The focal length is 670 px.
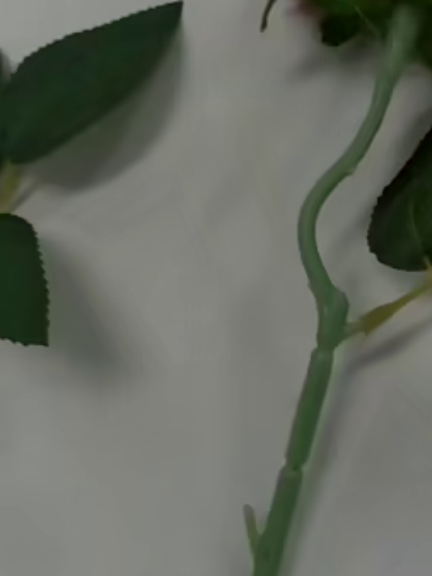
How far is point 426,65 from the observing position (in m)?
0.206

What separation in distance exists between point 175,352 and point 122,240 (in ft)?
0.125

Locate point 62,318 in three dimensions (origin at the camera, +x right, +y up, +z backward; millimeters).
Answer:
(-46, -9, -198)

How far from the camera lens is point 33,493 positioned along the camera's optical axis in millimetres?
187

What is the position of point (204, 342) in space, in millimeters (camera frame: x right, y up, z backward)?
(-4, -16, -193)

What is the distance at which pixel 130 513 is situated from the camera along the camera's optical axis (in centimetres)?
18.4

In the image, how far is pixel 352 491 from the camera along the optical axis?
0.181 meters

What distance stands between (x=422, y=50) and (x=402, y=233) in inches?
2.12

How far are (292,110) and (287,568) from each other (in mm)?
131

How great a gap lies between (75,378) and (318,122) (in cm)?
10.6

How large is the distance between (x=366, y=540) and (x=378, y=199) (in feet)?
0.302

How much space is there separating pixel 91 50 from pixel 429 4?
0.101 metres

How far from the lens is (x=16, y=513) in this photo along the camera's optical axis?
18.6 centimetres

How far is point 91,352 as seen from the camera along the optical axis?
0.640ft

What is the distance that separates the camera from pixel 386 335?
7.48 inches

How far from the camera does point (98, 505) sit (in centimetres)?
18.5

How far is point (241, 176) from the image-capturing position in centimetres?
20.4

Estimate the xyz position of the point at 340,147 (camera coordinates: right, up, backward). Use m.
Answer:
(0.037, 0.042, -0.203)
